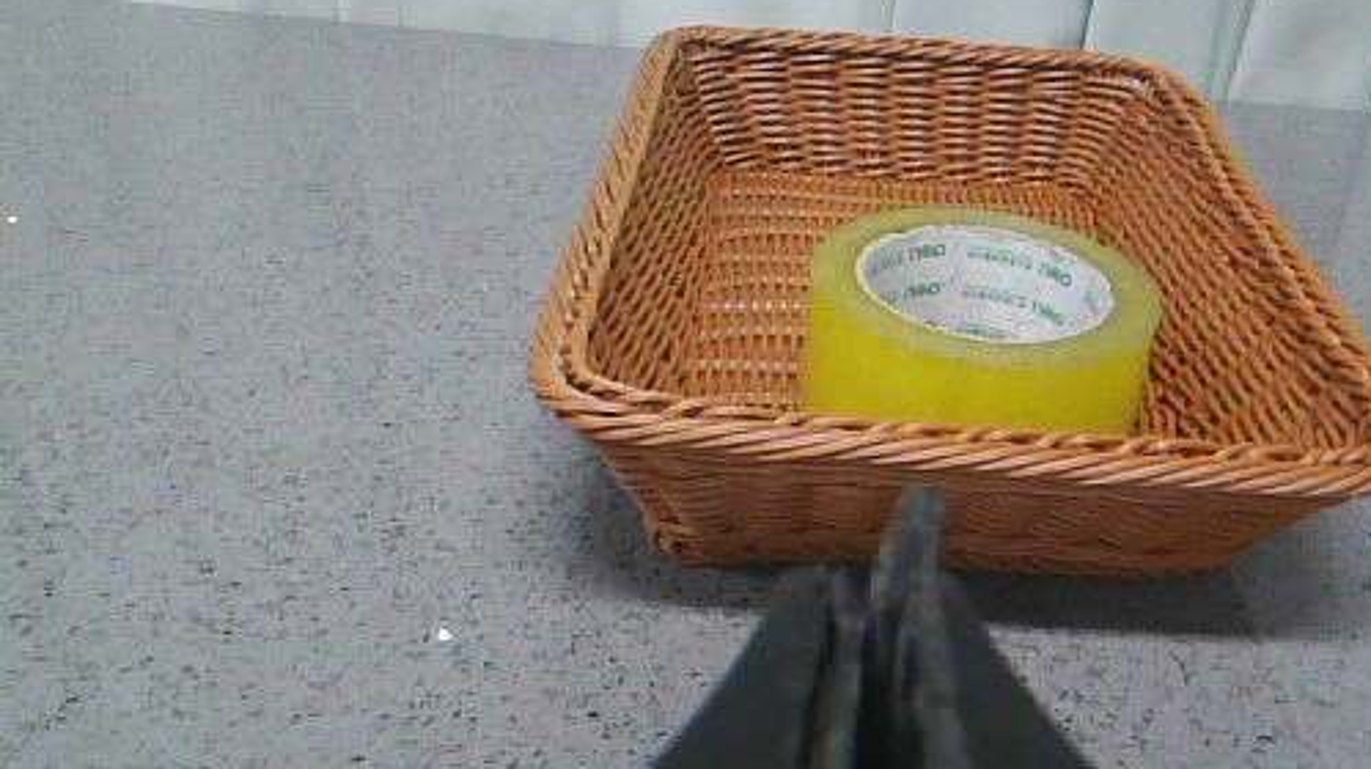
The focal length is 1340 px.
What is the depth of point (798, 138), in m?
0.624
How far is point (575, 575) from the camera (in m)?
0.378
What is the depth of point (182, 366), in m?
0.451
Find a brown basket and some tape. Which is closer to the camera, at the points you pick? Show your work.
Brown basket: at (759, 135), depth: about 62.2 cm
Tape: at (924, 347), depth: about 37.9 cm
Depths: 37.9 < 62.2
Closer to the camera: tape
